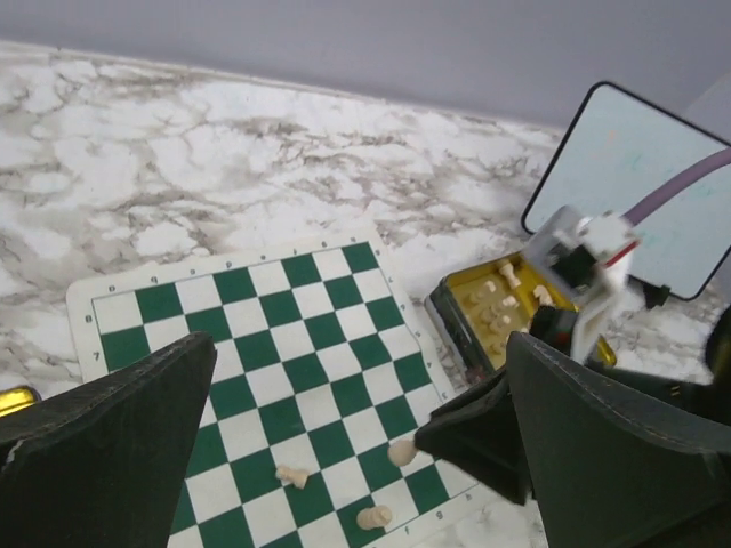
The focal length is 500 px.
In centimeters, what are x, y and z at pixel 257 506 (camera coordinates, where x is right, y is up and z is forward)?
(-9.2, -20.0, 42.3)

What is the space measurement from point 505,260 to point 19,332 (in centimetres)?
51.0

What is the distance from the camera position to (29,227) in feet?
1.57

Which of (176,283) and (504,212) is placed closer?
(176,283)

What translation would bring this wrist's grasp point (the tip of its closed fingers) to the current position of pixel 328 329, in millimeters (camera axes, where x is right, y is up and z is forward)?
(-37, -38, 376)

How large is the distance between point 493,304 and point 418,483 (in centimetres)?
21.9

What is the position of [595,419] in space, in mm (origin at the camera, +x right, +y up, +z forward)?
(41, -26, 87)

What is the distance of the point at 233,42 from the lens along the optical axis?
63.1cm

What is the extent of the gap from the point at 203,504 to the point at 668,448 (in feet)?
1.39

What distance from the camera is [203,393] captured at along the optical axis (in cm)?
14.2

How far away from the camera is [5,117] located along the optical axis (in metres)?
0.53

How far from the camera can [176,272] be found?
0.50 meters

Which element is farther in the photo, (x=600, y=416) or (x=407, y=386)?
(x=407, y=386)

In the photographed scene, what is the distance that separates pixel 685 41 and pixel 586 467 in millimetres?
889

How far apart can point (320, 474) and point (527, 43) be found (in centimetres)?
63.5

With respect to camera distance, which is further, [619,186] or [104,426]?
[619,186]

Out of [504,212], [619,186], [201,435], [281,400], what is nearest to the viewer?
[201,435]

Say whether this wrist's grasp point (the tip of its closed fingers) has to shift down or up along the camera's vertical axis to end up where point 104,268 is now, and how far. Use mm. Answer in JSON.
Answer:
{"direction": "up", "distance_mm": 26}

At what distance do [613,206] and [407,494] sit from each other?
46.0 centimetres

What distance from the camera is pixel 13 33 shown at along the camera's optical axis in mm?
575

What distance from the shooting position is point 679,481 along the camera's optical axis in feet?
0.21

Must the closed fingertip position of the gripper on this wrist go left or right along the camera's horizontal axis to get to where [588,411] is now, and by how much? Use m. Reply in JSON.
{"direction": "right", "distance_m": 0.044}

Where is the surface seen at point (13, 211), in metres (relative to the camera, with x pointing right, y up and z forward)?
(-0.337, 0.059, 0.480)

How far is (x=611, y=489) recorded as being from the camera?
3.20 inches

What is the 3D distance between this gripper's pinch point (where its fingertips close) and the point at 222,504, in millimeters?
339

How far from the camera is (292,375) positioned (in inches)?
19.22

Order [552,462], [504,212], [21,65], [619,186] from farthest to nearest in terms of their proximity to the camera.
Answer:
[504,212] → [619,186] → [21,65] → [552,462]
